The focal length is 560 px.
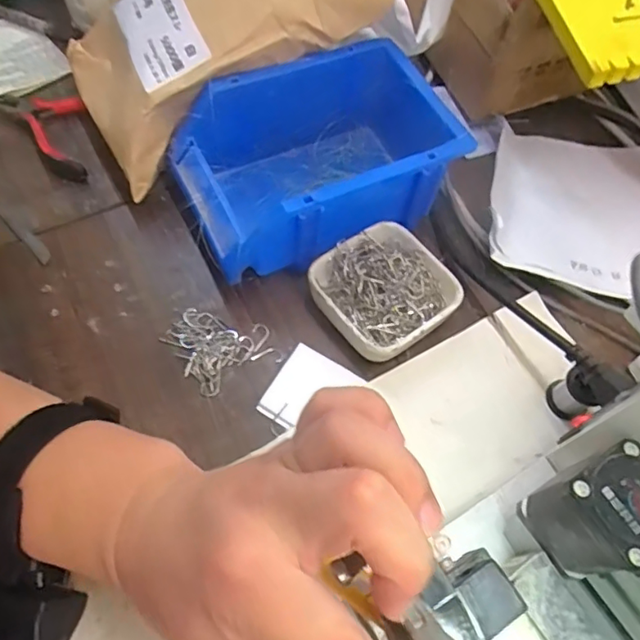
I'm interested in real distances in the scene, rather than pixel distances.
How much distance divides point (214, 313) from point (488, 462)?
20.3 centimetres

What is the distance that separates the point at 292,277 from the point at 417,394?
0.12m

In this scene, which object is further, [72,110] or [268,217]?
[72,110]

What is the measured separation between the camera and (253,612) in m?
0.18

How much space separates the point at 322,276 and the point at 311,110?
0.14m

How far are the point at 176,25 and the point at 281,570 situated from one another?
1.157 ft

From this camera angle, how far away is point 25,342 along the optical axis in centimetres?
36.2

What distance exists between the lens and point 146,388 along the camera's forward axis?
0.35 metres

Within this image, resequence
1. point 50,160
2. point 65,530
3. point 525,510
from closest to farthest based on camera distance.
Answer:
1. point 65,530
2. point 525,510
3. point 50,160

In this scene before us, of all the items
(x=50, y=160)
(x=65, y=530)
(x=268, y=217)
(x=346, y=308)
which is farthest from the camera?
(x=50, y=160)

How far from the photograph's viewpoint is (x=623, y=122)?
49.6 centimetres

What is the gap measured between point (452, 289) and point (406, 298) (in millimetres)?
36

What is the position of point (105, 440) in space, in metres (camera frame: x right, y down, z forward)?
(-0.102, 0.058, 0.268)

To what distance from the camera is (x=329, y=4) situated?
38.3 cm

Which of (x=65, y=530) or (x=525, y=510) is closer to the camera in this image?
(x=65, y=530)

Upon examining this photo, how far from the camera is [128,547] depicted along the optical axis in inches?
8.89

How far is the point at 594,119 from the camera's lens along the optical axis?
0.50 metres

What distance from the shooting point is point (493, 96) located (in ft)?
1.48

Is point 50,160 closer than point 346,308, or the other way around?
point 346,308

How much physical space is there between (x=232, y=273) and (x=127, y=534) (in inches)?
7.18

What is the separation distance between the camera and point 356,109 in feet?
1.46

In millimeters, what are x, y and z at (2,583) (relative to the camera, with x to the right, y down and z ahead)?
(-147, 122, 260)

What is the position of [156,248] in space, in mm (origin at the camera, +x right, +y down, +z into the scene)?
(-119, -52, 408)
